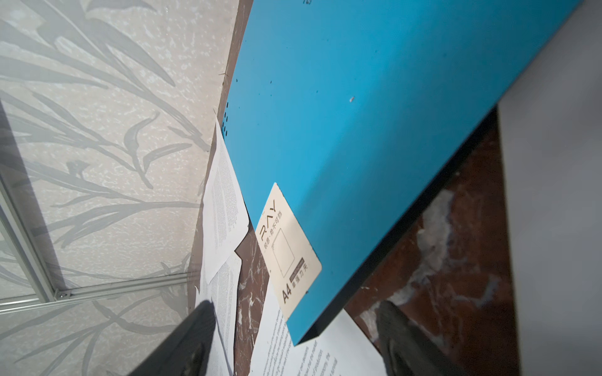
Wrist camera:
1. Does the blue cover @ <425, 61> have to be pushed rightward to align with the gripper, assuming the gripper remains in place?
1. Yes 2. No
2
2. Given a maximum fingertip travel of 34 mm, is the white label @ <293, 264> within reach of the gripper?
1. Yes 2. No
2
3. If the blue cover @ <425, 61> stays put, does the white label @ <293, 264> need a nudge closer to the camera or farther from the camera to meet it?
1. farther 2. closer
2
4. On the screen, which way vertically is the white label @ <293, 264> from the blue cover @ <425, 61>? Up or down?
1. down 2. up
1
